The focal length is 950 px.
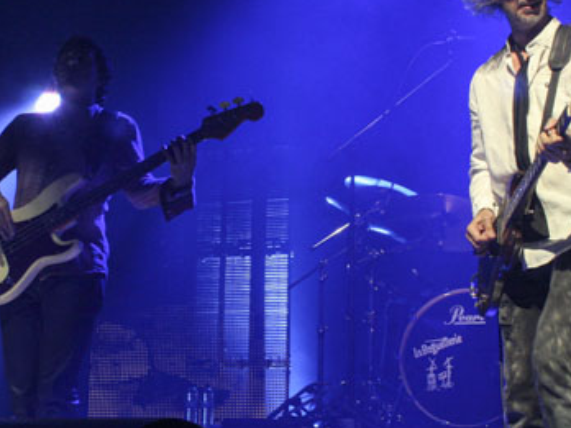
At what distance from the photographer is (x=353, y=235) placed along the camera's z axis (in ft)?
21.8

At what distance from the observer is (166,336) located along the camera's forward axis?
256 inches

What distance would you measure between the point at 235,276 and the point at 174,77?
1.96 meters

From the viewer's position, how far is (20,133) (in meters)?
4.25

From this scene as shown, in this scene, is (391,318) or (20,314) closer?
(20,314)

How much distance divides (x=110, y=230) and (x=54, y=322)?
10.1 ft

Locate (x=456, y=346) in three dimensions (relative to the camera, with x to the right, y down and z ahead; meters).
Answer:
(1.13, 0.87, 6.28)

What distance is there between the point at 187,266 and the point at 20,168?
2683 millimetres

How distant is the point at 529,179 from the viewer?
309 cm

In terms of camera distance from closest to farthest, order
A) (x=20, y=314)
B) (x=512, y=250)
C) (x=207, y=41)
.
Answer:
(x=512, y=250) → (x=20, y=314) → (x=207, y=41)

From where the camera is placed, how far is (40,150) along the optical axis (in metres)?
4.17

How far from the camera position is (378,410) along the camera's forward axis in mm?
6401

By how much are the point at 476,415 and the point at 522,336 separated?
10.3 ft

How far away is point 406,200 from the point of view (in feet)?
21.4

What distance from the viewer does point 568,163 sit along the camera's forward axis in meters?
2.85

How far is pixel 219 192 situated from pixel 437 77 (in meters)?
2.26

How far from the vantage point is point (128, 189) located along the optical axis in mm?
4177

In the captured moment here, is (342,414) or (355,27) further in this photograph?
(355,27)

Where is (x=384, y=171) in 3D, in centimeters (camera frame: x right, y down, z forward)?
(85, -37, 812)

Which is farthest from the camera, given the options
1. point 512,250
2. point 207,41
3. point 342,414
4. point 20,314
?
point 207,41

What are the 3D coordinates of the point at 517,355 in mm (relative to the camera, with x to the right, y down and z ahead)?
(772, 469, 3179)

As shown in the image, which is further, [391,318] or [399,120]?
[399,120]

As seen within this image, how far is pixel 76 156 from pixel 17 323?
757mm
